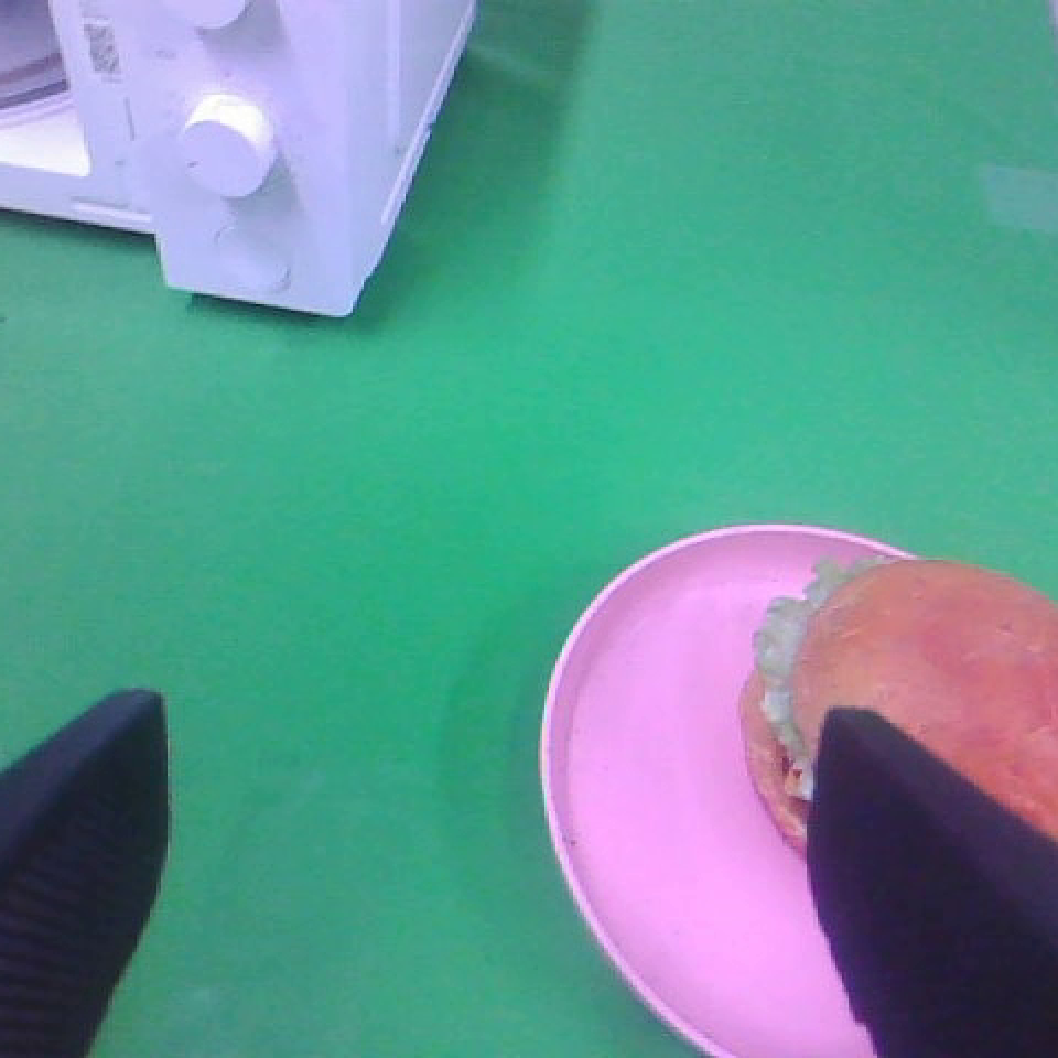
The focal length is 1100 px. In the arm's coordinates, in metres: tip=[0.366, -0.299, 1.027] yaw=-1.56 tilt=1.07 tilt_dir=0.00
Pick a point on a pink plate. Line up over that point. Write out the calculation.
Pink plate: pixel (646, 728)
Spot straight below the gripper: below the image
Error right in the image: about 0.063 m
Error up in the image: about 0.141 m
Image right, in the arm's axes = (cos(yaw), sin(yaw)) = (cos(-1.56), sin(-1.56)) = (0.011, -1.000)
Image up, in the arm's axes = (-sin(yaw), cos(yaw)) = (1.000, 0.011)
Move = error right * image right + error up * image up = 0.063 * (0.011, -1.000) + 0.141 * (1.000, 0.011) = (0.142, -0.061) m
New position = tip + move = (0.366, -0.299) + (0.142, -0.061) = (0.508, -0.360) m
Distance to move = sqrt(0.142^2 + (-0.061)^2) = 0.155 m
Lined up before the move (within 0.02 m)? 0.155 >= 0.02, so no
